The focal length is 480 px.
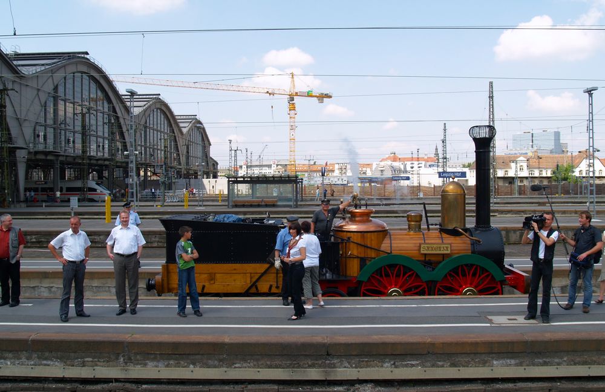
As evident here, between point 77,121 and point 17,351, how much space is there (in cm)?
6029

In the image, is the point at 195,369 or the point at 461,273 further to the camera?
the point at 461,273

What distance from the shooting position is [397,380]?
6.27m

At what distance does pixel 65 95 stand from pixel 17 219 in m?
32.0

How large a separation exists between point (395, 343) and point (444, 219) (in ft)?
14.8

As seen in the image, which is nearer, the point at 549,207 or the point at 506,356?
the point at 506,356

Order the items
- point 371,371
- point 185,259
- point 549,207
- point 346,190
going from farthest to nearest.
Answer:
point 346,190 → point 549,207 → point 185,259 → point 371,371

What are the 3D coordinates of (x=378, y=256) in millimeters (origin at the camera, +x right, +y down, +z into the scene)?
(1510, 1197, 9508)

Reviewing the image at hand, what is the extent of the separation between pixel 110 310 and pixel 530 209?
30743mm

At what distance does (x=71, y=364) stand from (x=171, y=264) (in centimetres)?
319

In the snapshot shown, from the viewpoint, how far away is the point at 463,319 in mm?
7469

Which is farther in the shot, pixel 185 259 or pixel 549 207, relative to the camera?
pixel 549 207

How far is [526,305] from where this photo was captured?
8305mm

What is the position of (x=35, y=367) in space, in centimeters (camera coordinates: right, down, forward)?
(-356, 229, 638)

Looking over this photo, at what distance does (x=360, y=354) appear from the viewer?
625cm

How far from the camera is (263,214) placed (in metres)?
31.7

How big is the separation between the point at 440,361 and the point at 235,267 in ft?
15.0

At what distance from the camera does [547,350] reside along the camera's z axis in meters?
6.27

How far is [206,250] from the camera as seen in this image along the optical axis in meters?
9.48

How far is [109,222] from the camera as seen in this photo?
86.6 ft

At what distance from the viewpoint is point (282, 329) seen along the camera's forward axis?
23.1 feet

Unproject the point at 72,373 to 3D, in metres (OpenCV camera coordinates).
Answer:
(-3.04, 2.35, 6.32)

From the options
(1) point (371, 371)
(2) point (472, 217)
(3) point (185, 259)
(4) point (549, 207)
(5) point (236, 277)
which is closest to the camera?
(1) point (371, 371)
